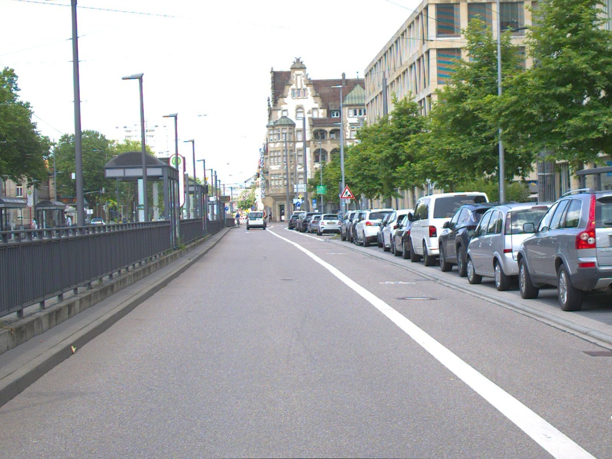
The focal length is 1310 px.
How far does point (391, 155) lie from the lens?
75.6m

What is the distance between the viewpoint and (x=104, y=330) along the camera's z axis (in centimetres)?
1573

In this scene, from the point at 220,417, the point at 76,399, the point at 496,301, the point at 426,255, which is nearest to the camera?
the point at 220,417

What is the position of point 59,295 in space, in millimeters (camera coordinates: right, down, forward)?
(-3029, 802, 16100)

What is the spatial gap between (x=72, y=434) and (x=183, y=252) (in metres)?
29.8

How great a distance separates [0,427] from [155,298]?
13576 millimetres

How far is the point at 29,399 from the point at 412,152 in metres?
64.9

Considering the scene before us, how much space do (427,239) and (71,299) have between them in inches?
844

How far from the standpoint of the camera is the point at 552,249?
2067 centimetres

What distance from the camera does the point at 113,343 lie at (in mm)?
14719

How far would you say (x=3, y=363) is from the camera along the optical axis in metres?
11.6

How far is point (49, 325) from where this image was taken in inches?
574

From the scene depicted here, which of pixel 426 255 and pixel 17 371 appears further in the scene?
pixel 426 255

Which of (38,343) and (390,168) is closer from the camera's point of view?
(38,343)

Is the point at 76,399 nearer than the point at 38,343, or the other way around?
the point at 76,399

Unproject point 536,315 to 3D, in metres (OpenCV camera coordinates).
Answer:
(3.44, 1.28, 19.53)

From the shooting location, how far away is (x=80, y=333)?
14.7m

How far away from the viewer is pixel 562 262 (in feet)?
65.0

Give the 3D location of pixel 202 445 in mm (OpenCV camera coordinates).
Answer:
(-643, 1326, 8118)

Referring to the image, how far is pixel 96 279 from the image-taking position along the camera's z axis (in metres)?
19.6

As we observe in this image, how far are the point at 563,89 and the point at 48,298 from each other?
24329 millimetres

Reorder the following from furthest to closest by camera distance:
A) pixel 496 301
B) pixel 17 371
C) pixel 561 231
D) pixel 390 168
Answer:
1. pixel 390 168
2. pixel 496 301
3. pixel 561 231
4. pixel 17 371

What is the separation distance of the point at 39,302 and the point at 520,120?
25.3m
